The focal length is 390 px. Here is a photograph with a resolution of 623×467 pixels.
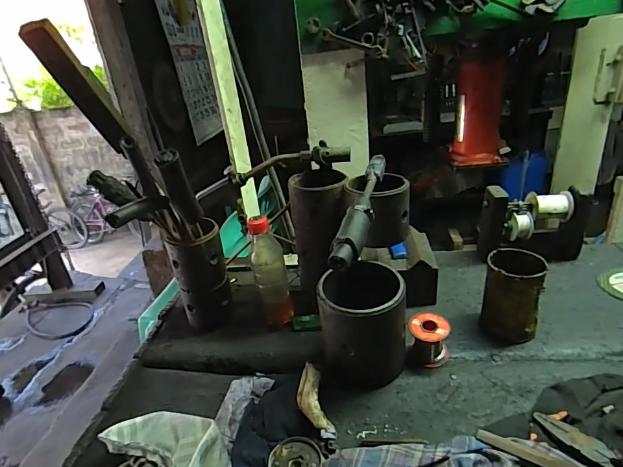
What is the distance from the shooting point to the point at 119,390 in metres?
0.545

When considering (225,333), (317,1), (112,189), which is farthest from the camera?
(317,1)

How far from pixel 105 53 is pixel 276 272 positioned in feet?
5.892

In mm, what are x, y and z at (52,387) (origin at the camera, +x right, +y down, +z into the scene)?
(-1511, 898, 2248)

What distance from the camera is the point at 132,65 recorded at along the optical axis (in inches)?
71.28

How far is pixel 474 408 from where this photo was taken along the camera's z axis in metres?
0.472

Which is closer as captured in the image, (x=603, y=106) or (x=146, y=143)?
(x=603, y=106)

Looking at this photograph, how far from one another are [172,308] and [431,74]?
787 millimetres

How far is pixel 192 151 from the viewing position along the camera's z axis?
235.5cm

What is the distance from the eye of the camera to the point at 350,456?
0.432 meters

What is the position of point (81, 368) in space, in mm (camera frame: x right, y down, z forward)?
(-1400, 823, 2347)

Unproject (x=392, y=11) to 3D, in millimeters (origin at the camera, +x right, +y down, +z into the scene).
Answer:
(147, -400, 695)

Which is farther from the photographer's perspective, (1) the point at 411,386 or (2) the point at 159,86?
(2) the point at 159,86

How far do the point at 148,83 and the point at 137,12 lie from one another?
0.308 meters

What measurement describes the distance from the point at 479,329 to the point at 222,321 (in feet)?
1.343

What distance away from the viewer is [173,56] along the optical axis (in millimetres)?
2149

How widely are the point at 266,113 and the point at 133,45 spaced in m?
0.964

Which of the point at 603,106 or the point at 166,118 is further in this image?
the point at 166,118

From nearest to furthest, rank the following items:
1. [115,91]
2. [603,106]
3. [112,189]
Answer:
[112,189] → [603,106] → [115,91]

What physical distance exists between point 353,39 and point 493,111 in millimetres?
414

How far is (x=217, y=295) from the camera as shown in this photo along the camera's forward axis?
0.627 meters

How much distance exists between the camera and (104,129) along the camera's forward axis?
430 millimetres

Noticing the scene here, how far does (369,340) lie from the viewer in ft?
1.532
